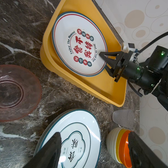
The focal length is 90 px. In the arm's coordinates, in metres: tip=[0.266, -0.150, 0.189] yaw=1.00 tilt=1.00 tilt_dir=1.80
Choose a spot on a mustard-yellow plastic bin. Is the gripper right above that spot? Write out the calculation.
Mustard-yellow plastic bin: pixel (106, 90)
Where the gripper would land: (33, 118)
Offset right in the image ≈ 0.276 m
Offset up in the image ≈ 0.085 m
Image right, in the arm's axes = (cos(yaw), sin(yaw)) = (cos(1.00), sin(1.00)) = (0.540, 0.841)
Image up, in the arm's axes = (-sin(yaw), cos(yaw)) = (-0.841, 0.540)
Move = offset right × image right + offset up × image up = 0.276 × (0.540, 0.841) + 0.085 × (-0.841, 0.540) = (0.078, 0.278) m
Goal = tip + move = (0.266, -0.150) + (0.078, 0.278) = (0.344, 0.128) m
Length of the move = √(0.078² + 0.278²) = 0.289 m
Lined up (within 0.02 m)? 0.289 ≥ 0.02, so no
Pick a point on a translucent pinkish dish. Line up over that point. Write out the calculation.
Translucent pinkish dish: pixel (5, 93)
Where the gripper would land: (33, 118)
Offset right in the image ≈ -0.054 m
Offset up in the image ≈ 0.051 m
Image right, in the arm's axes = (cos(yaw), sin(yaw)) = (cos(1.00), sin(1.00)) = (0.540, 0.841)
Image up, in the arm's axes = (-sin(yaw), cos(yaw)) = (-0.841, 0.540)
Move = offset right × image right + offset up × image up = -0.054 × (0.540, 0.841) + 0.051 × (-0.841, 0.540) = (-0.072, -0.018) m
Goal = tip + move = (0.266, -0.150) + (-0.072, -0.018) = (0.194, -0.168) m
Length of the move = √((-0.072)² + (-0.018)²) = 0.074 m
Already lined up (within 0.02 m)? 0.074 ≥ 0.02, so no
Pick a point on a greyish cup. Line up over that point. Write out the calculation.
Greyish cup: pixel (123, 118)
Where the gripper would land: (33, 118)
Offset right in the image ≈ 0.315 m
Offset up in the image ≈ -0.027 m
Image right, in the arm's axes = (cos(yaw), sin(yaw)) = (cos(1.00), sin(1.00)) = (0.540, 0.841)
Image up, in the arm's axes = (-sin(yaw), cos(yaw)) = (-0.841, 0.540)
Move = offset right × image right + offset up × image up = 0.315 × (0.540, 0.841) + (-0.027) × (-0.841, 0.540) = (0.193, 0.250) m
Goal = tip + move = (0.266, -0.150) + (0.193, 0.250) = (0.459, 0.100) m
Length of the move = √(0.193² + 0.250²) = 0.316 m
Already lined up (within 0.02 m)? 0.316 ≥ 0.02, so no
